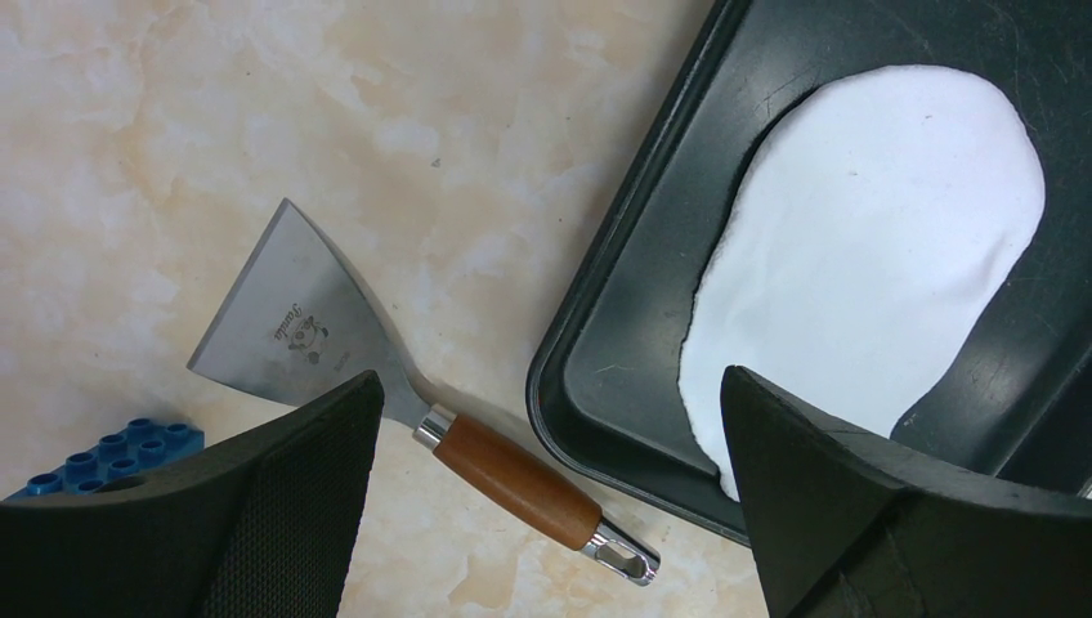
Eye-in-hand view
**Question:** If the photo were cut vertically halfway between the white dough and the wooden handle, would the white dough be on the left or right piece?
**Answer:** Right.

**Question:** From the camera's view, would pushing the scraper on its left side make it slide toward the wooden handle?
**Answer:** Yes.

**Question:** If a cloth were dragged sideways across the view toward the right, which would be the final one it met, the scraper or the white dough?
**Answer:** The white dough.

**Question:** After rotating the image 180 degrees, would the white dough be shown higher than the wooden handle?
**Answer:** No.

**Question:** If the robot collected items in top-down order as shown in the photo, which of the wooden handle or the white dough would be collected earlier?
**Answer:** The white dough.

